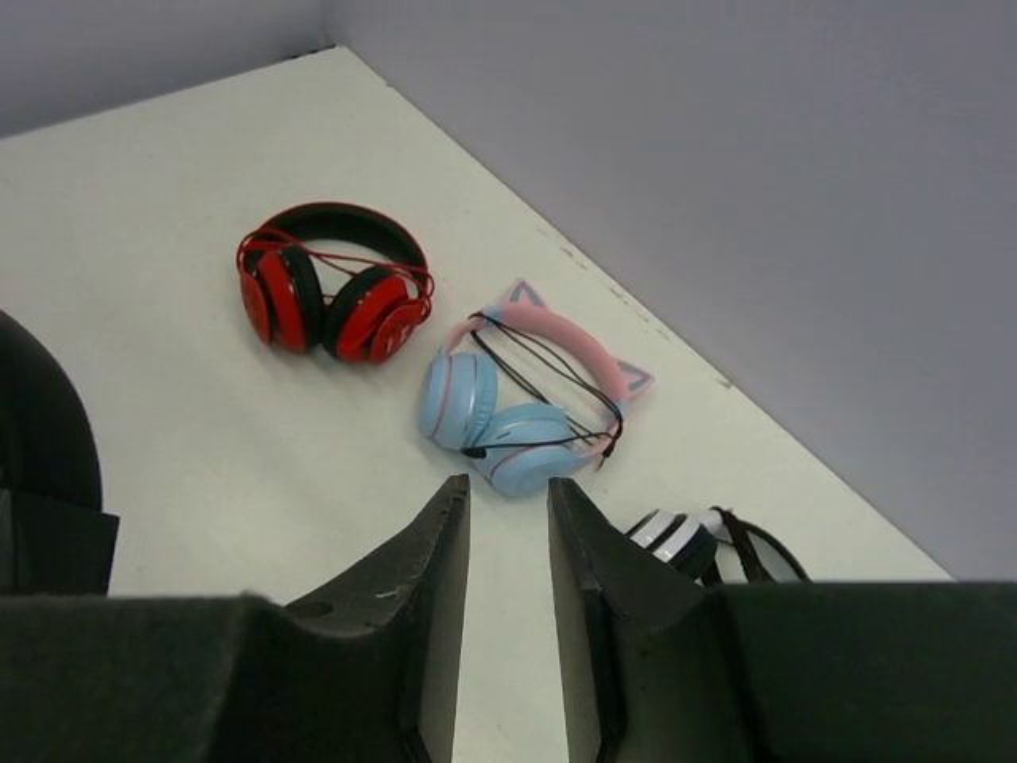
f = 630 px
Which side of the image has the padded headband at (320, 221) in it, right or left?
Left.

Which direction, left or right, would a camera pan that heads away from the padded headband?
Right.

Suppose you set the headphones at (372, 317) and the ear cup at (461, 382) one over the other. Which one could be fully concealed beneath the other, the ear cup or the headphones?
The ear cup.

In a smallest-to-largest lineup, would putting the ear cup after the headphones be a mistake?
Yes.

